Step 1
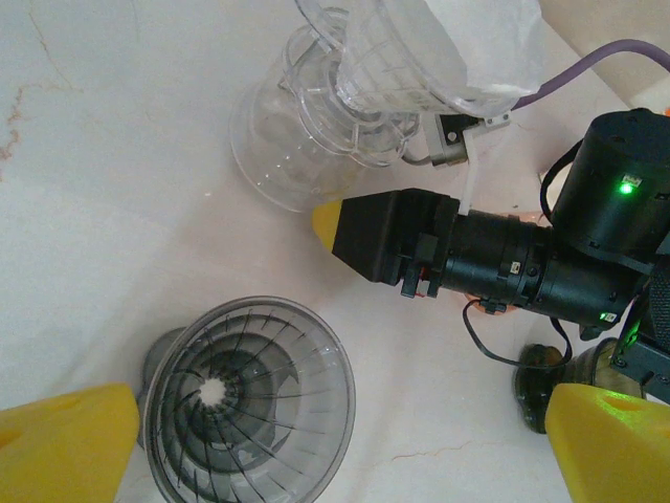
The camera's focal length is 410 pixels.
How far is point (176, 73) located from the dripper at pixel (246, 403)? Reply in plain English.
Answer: I'd say 22.7 cm.
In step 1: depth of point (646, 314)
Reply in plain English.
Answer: About 21.7 cm from the camera.
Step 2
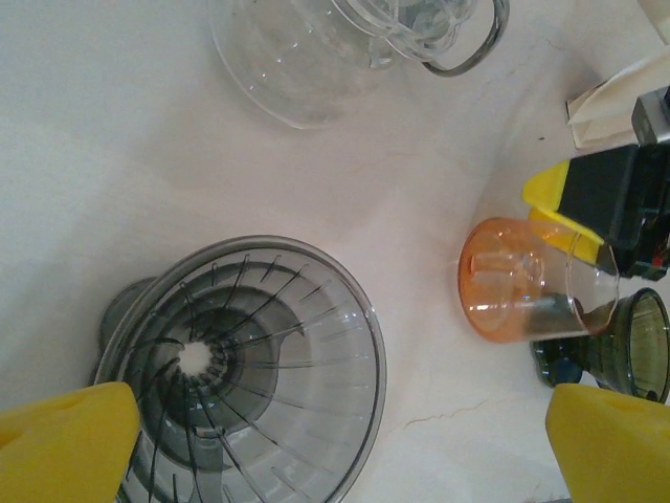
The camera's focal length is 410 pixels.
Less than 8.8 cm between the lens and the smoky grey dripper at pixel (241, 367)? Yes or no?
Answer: No.
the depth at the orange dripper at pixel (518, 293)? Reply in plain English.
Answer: It's about 30.5 cm away.
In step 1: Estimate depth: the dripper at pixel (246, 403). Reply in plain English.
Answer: 25.5 cm.
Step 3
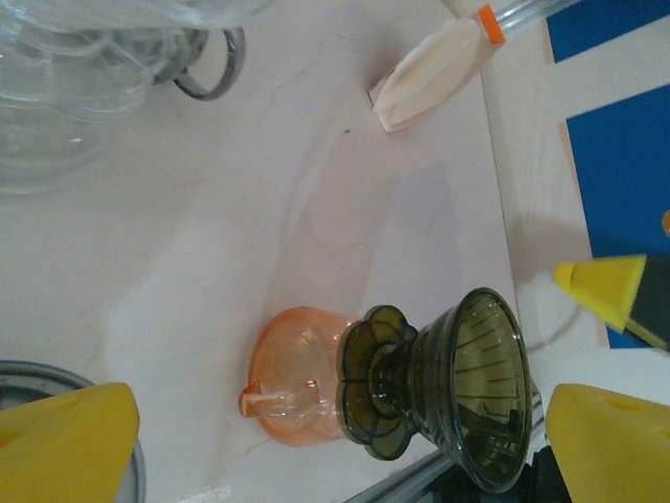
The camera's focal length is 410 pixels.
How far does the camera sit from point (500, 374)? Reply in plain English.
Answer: About 25.9 cm.
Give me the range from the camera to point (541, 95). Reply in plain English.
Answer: 78.4 cm from the camera.
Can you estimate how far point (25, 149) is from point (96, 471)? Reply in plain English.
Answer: roughly 20.0 cm
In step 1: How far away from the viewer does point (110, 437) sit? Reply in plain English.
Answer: 8.5 cm.
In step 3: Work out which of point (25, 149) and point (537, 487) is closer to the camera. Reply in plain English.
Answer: Going with point (25, 149).
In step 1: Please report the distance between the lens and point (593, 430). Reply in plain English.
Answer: 7.8 cm or so.
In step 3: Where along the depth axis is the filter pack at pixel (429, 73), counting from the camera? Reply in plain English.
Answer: Depth: 46.1 cm.
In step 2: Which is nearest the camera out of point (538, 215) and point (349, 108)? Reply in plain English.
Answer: It's point (349, 108).
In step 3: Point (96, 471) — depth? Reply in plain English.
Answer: It's 8.1 cm away.
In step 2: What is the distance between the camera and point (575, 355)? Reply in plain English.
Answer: That's 38.0 cm.
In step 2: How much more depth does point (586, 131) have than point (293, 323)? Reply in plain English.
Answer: Approximately 27.7 cm.
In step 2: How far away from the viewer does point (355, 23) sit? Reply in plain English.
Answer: That's 15.7 cm.
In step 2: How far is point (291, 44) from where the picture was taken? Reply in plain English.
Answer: Looks like 24.7 cm.
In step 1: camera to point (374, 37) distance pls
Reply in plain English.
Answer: Approximately 17.6 cm.
